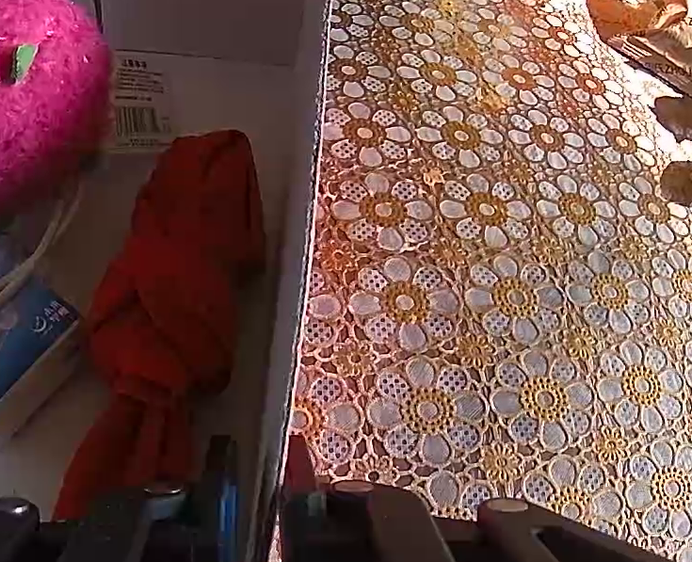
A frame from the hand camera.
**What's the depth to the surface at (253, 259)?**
0.235 m

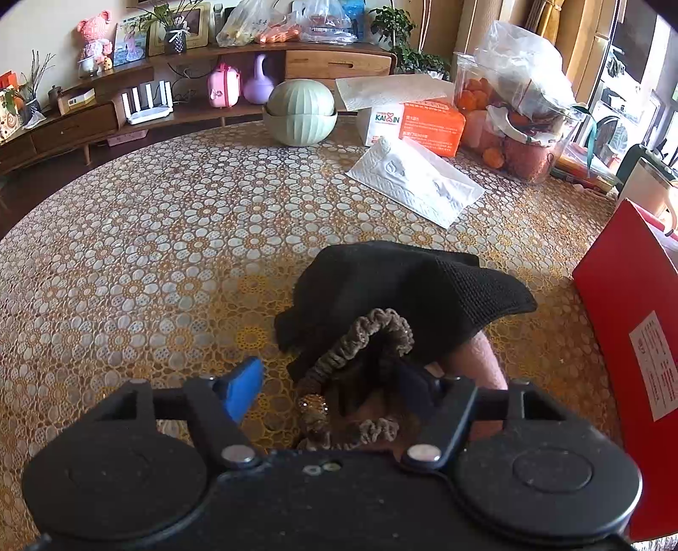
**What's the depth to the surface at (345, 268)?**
0.179 m

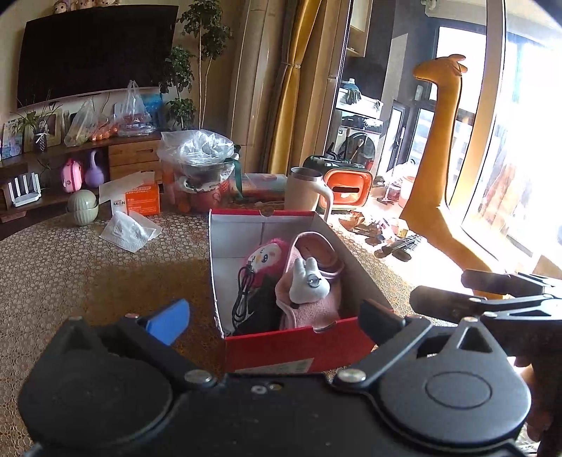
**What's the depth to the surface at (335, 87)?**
1.520 m

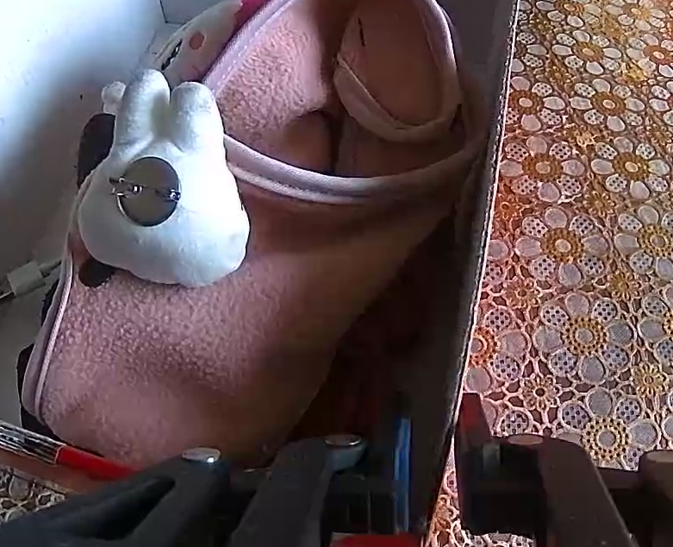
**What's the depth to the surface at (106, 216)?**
0.165 m

